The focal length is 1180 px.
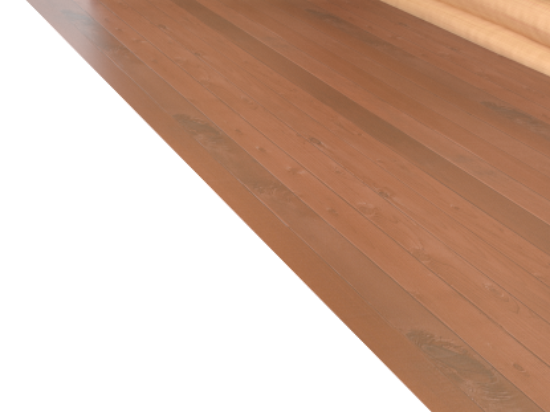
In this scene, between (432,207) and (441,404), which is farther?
(432,207)

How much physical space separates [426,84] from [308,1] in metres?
2.53

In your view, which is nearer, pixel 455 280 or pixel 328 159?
pixel 455 280

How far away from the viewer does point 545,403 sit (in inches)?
144

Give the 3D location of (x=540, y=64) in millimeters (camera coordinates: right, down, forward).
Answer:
(1802, -963, 7945)

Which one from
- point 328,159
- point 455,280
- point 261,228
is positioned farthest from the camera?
point 328,159

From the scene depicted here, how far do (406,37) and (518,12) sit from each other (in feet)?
2.84

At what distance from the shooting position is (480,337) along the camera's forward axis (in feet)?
13.4

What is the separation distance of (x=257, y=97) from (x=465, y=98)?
1.30 m

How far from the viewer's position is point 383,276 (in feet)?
14.8

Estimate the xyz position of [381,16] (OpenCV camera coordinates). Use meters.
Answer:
(0.84, -1.50, 9.32)

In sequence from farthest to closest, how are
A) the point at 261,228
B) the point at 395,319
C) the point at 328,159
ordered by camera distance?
the point at 328,159 > the point at 261,228 > the point at 395,319

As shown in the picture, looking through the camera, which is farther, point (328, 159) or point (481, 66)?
point (481, 66)

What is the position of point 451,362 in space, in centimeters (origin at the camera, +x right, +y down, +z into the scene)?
(59, 52, 388)

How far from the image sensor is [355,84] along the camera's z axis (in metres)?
7.26

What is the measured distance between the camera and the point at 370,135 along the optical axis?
6249mm

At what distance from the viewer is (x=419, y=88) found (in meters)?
7.28

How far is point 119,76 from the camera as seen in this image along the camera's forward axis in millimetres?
7012

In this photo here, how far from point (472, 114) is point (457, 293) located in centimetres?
258

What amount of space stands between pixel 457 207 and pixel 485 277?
2.57ft

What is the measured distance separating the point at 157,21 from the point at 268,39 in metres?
0.85

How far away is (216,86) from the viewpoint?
22.8 feet

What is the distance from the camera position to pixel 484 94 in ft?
23.8
